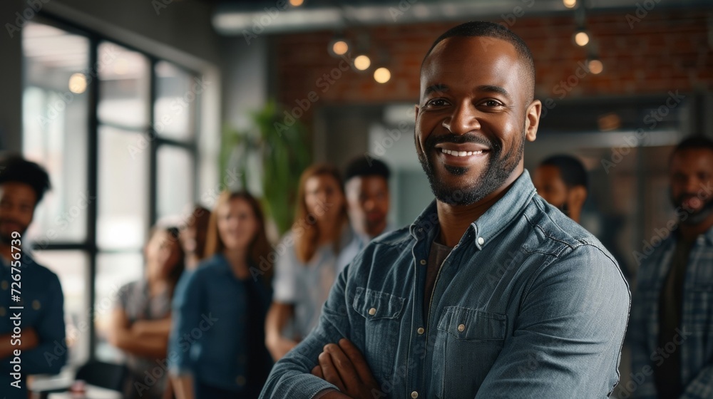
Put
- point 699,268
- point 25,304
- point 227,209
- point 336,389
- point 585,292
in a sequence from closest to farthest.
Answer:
point 585,292, point 336,389, point 25,304, point 699,268, point 227,209

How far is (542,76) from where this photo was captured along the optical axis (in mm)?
5801

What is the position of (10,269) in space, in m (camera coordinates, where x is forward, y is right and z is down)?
(2.19, -1.10, 0.22)

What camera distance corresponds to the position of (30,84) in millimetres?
4191

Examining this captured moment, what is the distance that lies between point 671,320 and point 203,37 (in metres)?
4.41

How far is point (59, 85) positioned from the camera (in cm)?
445

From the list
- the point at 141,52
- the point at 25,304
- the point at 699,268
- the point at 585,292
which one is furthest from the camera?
the point at 141,52

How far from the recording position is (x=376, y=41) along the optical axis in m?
6.10

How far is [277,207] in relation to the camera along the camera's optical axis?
543 centimetres

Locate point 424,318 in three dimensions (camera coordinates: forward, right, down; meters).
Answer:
(1.36, 0.14, 0.24)

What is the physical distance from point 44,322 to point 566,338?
1.80 meters

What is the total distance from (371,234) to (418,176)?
266cm

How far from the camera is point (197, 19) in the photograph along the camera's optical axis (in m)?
5.73

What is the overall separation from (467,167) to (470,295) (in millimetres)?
244

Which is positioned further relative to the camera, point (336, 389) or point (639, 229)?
point (639, 229)

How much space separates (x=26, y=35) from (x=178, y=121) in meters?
1.85

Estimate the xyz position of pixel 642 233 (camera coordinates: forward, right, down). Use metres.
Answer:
(5.44, 2.27, 0.27)

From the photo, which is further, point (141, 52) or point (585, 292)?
point (141, 52)

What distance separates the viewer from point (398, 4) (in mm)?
4590

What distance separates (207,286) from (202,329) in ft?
0.66

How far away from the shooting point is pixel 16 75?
3830 millimetres

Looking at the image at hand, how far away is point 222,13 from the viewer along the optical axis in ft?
16.7

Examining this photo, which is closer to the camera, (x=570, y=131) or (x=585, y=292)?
(x=585, y=292)
